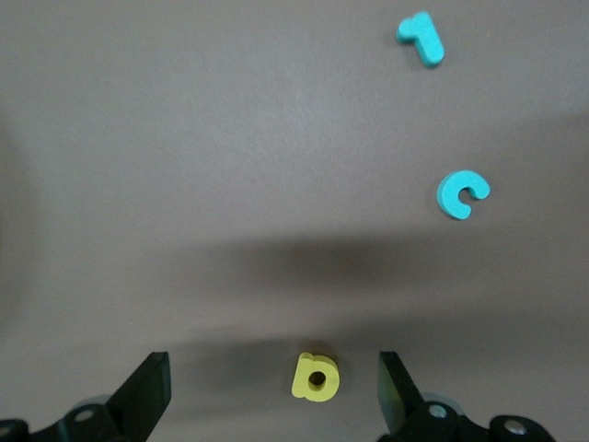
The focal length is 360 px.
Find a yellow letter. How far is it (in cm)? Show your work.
Pixel: (316, 382)
Edges: (312, 400), (322, 356)
Span in the image = sqrt((322 - 312)^2 + (400 - 356)^2) = 45 px
Actual span ≈ 2.5 cm
Distance from the camera = focal length * actual span / span in the image = 360 * 2.5 / 45 = 20.0 cm
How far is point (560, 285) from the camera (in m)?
0.195
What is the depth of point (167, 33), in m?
0.186
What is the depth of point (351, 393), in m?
0.204
